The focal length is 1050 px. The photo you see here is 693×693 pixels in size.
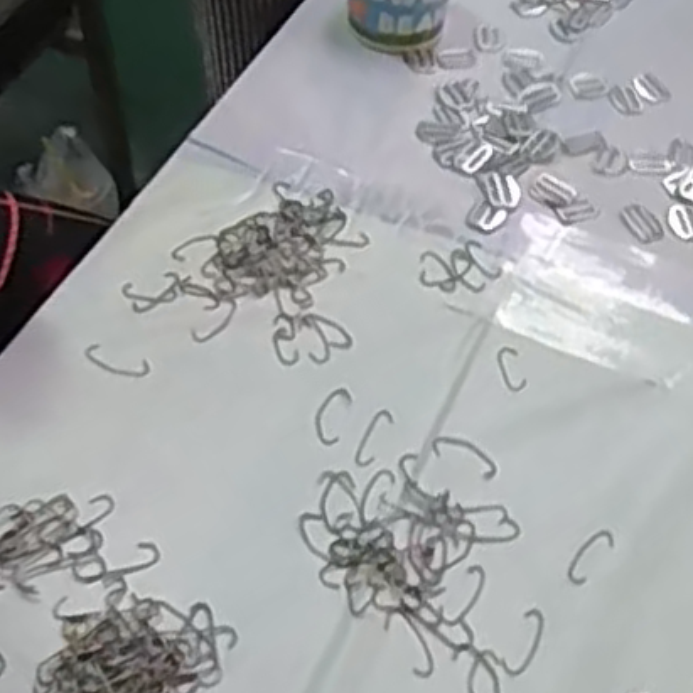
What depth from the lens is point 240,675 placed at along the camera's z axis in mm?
526

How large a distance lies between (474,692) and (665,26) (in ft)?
2.06

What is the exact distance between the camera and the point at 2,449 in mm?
612

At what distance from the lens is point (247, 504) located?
0.58m

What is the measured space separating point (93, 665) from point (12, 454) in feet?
0.46

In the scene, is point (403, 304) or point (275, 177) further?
point (275, 177)

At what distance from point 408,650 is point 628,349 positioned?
9.61 inches

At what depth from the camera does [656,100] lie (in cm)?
82.6

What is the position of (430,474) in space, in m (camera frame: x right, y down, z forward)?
(0.048, 0.073, 0.601)

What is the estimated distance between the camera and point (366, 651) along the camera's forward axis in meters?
0.54

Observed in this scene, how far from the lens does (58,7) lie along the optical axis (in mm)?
1607

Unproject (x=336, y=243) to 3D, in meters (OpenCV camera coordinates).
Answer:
(-0.007, -0.071, 0.720)

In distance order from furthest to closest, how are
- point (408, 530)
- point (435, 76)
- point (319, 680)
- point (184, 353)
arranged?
point (435, 76) > point (184, 353) > point (408, 530) > point (319, 680)

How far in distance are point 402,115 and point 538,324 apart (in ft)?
0.78

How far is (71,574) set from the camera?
0.56m

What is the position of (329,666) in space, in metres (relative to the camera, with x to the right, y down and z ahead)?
(-0.008, 0.158, 0.530)

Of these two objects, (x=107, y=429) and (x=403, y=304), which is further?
(x=403, y=304)

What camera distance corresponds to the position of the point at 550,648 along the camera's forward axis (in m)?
0.54

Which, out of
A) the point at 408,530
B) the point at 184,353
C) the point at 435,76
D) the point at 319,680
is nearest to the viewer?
the point at 319,680

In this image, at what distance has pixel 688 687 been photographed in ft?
1.73

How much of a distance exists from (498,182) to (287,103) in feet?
0.62

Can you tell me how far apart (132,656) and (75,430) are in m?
0.15

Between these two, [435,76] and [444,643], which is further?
[435,76]
